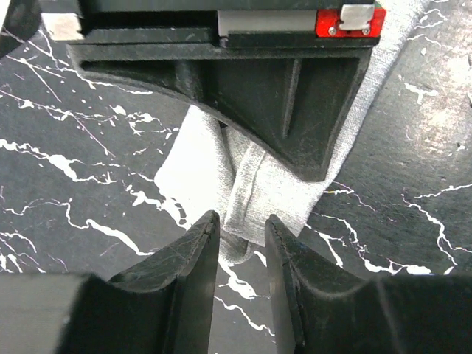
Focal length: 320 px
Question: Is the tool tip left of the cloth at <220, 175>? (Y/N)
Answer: N

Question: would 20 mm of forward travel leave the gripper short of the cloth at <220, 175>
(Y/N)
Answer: Y

